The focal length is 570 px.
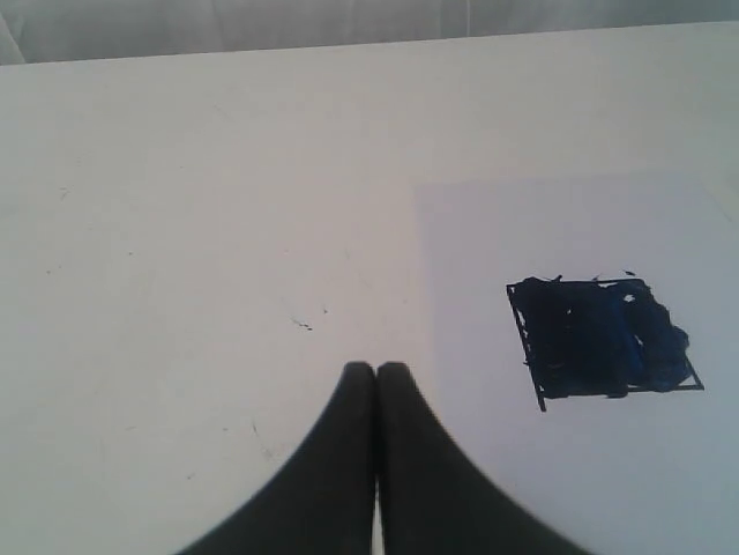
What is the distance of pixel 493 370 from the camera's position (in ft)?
0.981

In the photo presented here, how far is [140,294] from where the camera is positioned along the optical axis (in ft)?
1.176

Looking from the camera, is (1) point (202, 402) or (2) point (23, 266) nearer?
(1) point (202, 402)

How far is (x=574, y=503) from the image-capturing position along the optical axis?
0.244 meters

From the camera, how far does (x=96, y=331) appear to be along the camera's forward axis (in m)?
0.336

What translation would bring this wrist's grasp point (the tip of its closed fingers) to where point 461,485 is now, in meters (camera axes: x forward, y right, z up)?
(-0.046, 0.010, 0.002)

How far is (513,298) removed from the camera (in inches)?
13.39

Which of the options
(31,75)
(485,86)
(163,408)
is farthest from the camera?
(31,75)

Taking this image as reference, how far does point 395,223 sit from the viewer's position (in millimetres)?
404

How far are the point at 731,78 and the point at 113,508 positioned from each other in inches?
24.49

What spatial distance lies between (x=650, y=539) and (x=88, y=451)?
25.2 centimetres

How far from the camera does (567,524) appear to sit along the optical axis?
23.8 cm

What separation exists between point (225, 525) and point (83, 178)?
18.62 inches

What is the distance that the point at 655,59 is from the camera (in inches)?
23.45

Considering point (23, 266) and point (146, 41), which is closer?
point (23, 266)

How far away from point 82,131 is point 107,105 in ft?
0.174

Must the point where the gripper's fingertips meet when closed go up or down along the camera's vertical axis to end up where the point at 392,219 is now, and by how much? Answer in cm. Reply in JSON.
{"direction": "up", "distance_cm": 5.5}

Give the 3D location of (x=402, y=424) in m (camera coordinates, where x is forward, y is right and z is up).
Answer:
(0.090, 0.005, -0.027)

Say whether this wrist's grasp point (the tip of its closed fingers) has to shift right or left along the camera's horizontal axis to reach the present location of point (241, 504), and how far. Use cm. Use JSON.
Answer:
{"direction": "left", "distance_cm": 5.7}

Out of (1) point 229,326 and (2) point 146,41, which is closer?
(1) point 229,326

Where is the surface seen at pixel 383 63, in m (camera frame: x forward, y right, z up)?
(0.631, 0.018, 0.209)

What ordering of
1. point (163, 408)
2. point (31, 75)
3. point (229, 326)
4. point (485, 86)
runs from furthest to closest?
point (31, 75) → point (485, 86) → point (229, 326) → point (163, 408)

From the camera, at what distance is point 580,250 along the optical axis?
0.372m

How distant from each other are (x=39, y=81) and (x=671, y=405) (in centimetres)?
67.9

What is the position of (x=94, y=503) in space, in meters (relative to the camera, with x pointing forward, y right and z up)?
(0.254, -0.121, -0.111)

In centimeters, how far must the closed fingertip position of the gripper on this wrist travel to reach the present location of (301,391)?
18.3

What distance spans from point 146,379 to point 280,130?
0.287m
